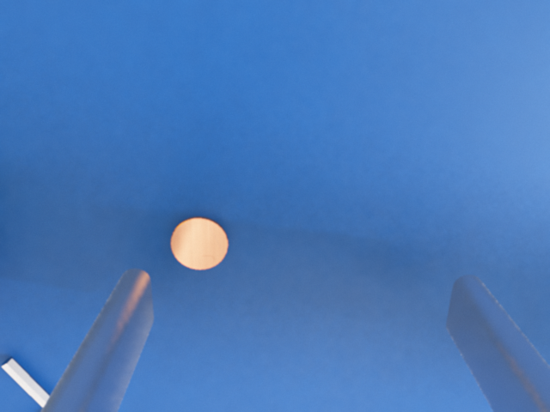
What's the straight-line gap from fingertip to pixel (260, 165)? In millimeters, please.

43 millimeters

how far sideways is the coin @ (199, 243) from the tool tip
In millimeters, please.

Left by 32 millimeters

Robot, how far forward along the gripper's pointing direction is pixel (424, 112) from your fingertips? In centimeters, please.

1.7 centimeters

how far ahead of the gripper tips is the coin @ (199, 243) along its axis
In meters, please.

0.013 meters

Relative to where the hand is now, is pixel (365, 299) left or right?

Right

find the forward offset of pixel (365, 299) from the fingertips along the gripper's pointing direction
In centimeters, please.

1.7 centimeters

